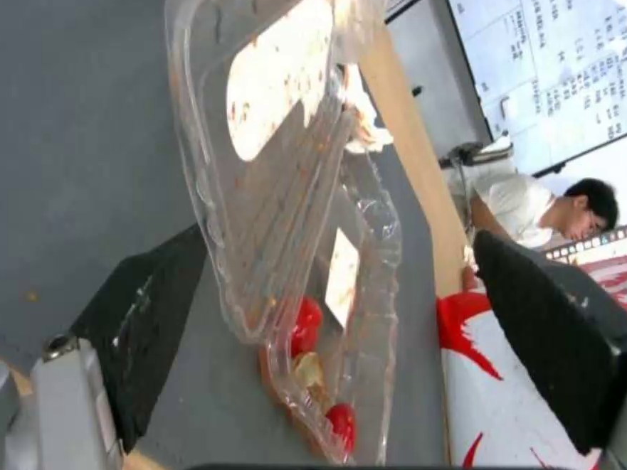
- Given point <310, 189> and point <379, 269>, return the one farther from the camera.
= point <379, 269>
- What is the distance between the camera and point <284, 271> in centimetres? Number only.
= 19.8
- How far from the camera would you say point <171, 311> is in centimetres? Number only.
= 9.6
